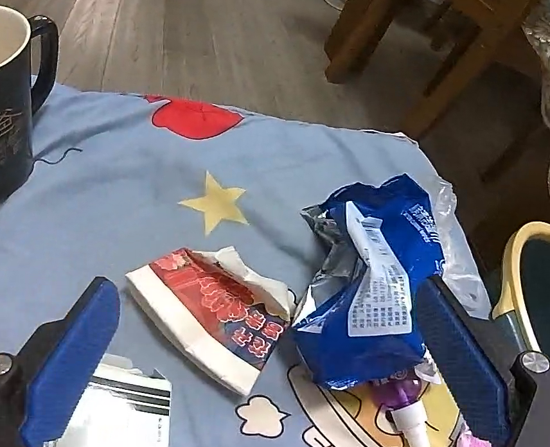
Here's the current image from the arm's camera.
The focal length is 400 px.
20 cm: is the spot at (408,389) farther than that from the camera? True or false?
True.
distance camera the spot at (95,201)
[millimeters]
It's about 259 mm away.
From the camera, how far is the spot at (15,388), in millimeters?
Around 63 mm.
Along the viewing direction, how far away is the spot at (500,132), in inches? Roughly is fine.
47 in from the camera.
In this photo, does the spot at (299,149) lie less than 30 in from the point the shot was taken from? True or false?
True.
